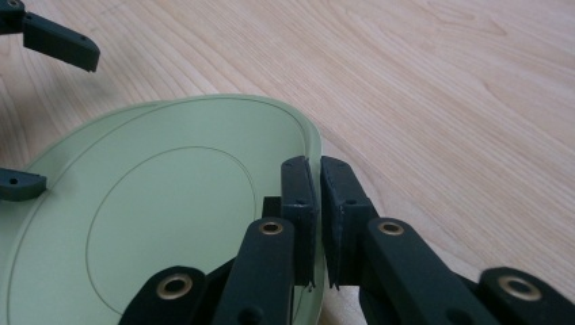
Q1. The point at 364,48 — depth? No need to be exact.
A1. Its depth is about 210mm.

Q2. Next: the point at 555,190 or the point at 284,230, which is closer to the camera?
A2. Looks like the point at 284,230.

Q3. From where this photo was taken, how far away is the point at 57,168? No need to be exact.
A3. The camera is 169mm from the point at 57,168.

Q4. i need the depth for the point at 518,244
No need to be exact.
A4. The camera is 132mm from the point at 518,244.

